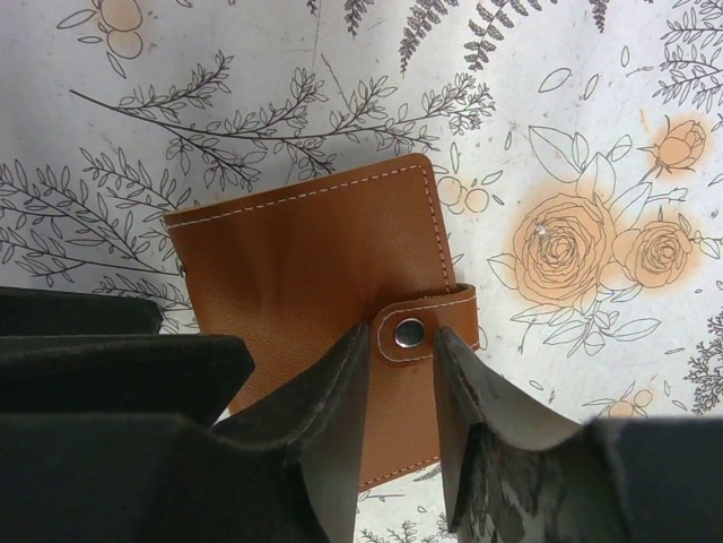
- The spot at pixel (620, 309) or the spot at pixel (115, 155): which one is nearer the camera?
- The spot at pixel (115, 155).
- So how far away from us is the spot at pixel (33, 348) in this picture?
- 3 inches.
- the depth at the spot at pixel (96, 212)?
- 6 inches.
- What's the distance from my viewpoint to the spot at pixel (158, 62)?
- 6 inches.
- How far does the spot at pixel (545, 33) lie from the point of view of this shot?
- 6 inches.
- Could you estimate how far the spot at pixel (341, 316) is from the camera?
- 6 inches.
